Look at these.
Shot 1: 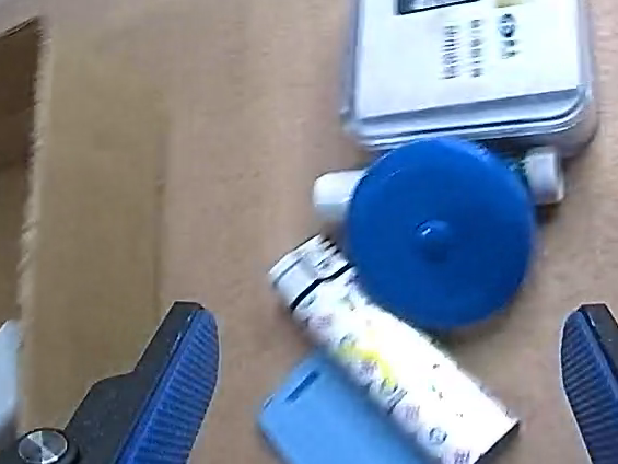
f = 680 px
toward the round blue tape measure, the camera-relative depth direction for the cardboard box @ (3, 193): closer
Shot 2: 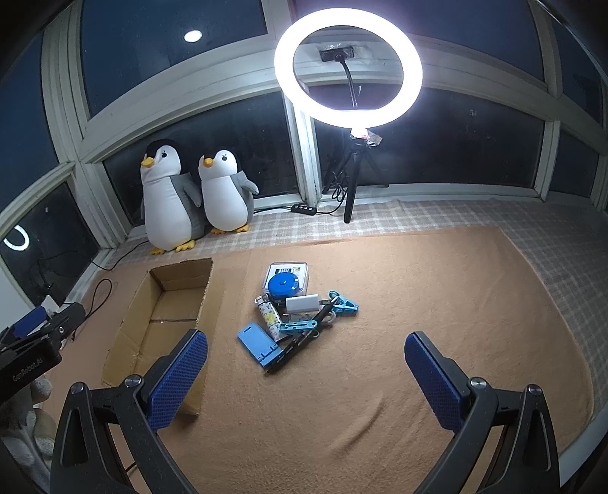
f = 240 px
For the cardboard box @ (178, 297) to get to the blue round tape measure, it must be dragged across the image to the right.
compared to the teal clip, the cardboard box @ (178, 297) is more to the left in this shot.
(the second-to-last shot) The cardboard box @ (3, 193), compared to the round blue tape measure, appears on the left side in the image.
